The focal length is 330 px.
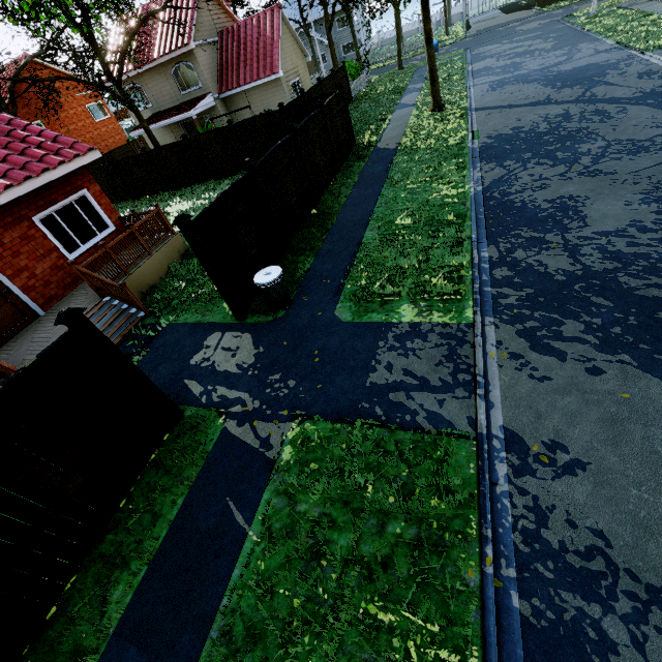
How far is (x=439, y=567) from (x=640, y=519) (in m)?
2.11

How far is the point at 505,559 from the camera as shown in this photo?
11.5 ft

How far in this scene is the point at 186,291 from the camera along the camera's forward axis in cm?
952

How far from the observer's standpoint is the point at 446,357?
5.56 meters

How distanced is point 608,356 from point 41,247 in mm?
13472

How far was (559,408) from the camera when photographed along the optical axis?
14.6ft

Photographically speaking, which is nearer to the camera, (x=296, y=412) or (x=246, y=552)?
(x=246, y=552)

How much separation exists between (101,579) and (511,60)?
98.4ft

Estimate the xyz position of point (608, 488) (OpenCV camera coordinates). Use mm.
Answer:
(3066, 1742, 3654)

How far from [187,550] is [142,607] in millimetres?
704

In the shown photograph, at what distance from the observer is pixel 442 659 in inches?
121

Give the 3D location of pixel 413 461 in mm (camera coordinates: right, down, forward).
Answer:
(1104, 1757, 4445)

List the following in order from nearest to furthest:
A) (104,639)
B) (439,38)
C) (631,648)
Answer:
(631,648)
(104,639)
(439,38)

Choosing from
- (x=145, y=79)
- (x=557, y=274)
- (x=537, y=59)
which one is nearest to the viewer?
(x=557, y=274)

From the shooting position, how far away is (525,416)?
4.50m

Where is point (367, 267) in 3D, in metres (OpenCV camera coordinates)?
(0.90, -1.56, 8.11)

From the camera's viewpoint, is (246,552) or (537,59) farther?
(537,59)

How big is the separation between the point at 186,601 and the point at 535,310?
6.62m

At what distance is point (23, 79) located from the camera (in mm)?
15875

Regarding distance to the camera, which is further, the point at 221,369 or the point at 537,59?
the point at 537,59

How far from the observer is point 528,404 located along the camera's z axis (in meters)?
4.61

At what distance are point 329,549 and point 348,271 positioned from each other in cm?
590

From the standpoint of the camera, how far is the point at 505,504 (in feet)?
12.6
